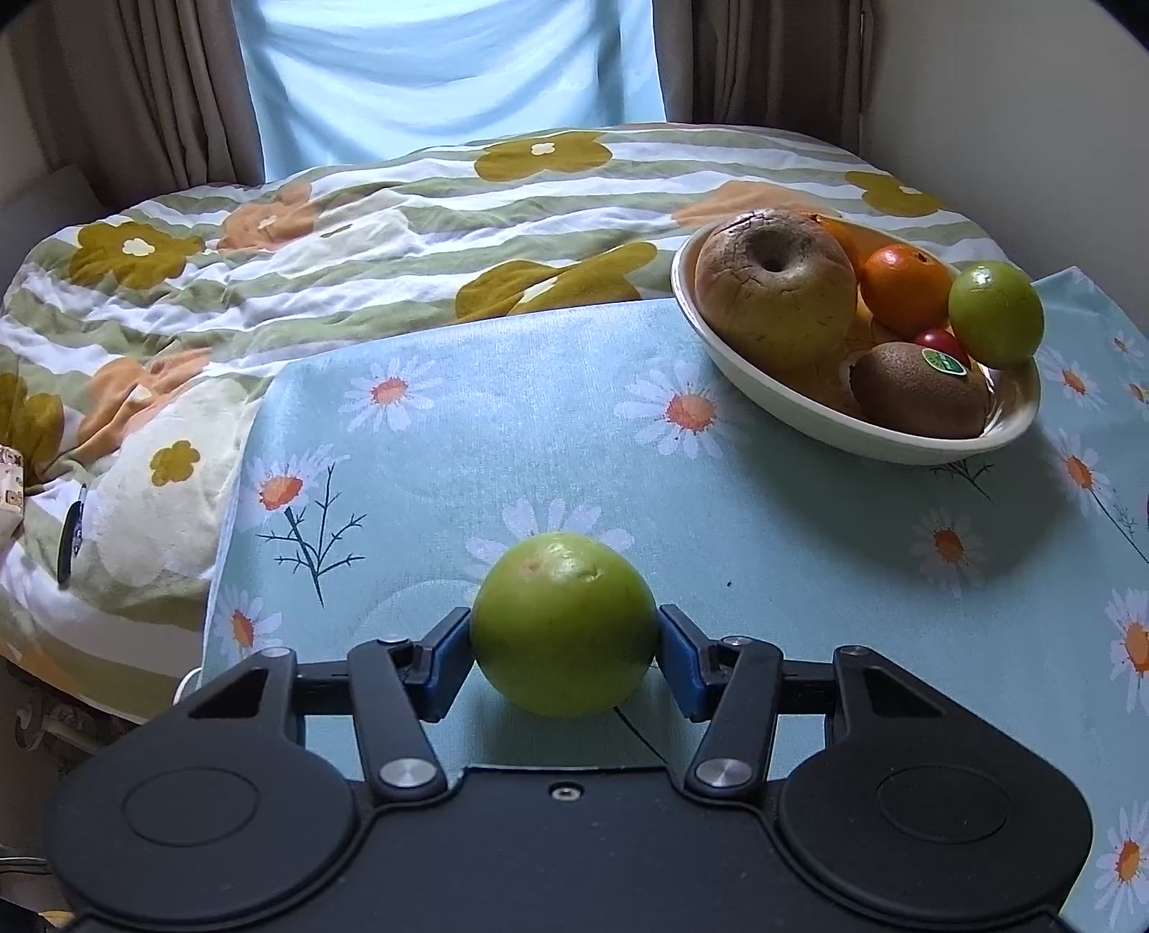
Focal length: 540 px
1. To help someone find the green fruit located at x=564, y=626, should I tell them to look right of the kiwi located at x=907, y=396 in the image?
no
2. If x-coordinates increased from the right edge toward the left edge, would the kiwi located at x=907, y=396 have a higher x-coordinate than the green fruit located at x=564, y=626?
no
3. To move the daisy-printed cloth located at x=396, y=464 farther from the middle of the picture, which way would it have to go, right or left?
left
